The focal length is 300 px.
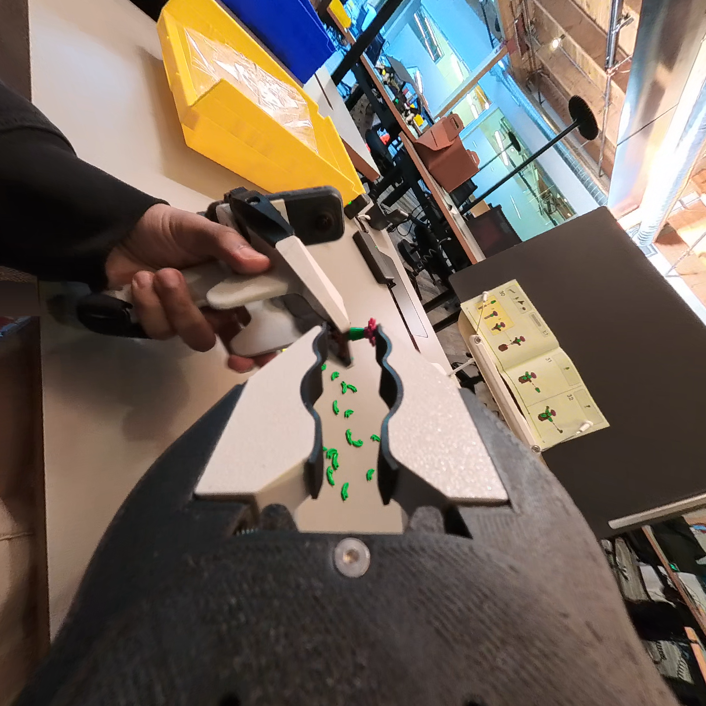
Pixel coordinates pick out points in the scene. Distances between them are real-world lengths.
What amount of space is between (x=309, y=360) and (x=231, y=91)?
40.7cm

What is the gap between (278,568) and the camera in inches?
1.91

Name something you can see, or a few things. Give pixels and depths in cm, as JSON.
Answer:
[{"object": "yellow bin", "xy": [252, 110], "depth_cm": 36.8}, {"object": "desk", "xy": [103, 366], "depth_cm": 21.2}, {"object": "open instruction booklet", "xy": [531, 366], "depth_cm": 48.7}]

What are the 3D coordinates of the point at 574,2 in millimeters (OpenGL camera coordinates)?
(3364, 5327, -4505)

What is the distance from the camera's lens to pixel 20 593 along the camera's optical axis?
0.148m

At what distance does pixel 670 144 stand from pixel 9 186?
527.3 centimetres

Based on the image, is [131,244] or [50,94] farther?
[50,94]

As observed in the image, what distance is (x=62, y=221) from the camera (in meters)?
0.176

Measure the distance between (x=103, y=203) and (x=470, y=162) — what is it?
2.623m

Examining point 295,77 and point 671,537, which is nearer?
point 295,77

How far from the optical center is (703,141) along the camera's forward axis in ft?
9.316

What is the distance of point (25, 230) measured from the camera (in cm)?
17.3

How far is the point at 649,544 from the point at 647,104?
4774 millimetres

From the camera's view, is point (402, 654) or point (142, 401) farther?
point (142, 401)

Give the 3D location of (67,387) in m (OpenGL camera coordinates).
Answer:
(-0.185, -0.022, -0.192)

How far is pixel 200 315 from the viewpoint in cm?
18.8

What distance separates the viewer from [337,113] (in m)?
0.882

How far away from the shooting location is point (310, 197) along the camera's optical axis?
24.5 centimetres
